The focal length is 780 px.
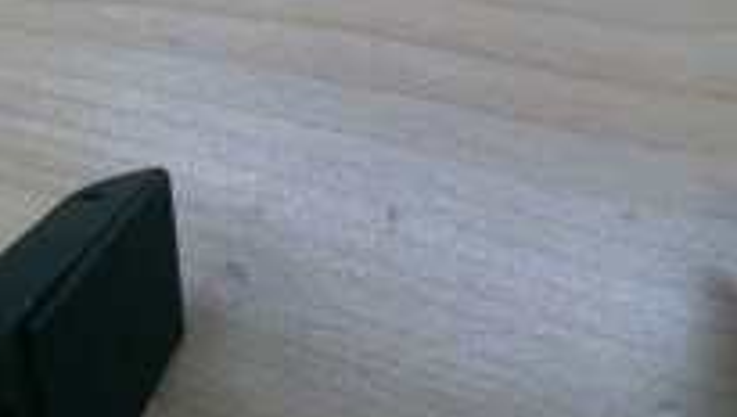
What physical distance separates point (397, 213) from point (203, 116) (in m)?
0.033

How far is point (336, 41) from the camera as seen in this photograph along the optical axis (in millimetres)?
122

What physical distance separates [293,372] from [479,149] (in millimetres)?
41

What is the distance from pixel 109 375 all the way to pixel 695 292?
72 millimetres

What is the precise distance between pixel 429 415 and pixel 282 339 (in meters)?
0.021

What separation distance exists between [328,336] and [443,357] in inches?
0.59

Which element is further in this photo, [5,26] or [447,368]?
[5,26]

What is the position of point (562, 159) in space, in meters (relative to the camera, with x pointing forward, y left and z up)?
(0.110, -0.028, 0.007)

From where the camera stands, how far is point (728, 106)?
113 millimetres

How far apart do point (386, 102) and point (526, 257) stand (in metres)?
0.031

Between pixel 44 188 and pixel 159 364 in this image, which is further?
pixel 44 188

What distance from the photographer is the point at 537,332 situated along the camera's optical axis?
0.327 feet

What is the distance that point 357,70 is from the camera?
0.390 feet

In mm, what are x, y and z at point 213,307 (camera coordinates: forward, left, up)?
(103, 20, -13)

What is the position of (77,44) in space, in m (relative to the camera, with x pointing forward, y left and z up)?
(0.123, 0.045, 0.026)

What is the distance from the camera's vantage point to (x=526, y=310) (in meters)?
0.101

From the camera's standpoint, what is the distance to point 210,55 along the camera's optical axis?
4.78 inches

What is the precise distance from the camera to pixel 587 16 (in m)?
0.122

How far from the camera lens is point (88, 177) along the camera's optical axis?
0.113 m

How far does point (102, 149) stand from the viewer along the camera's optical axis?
0.376 feet
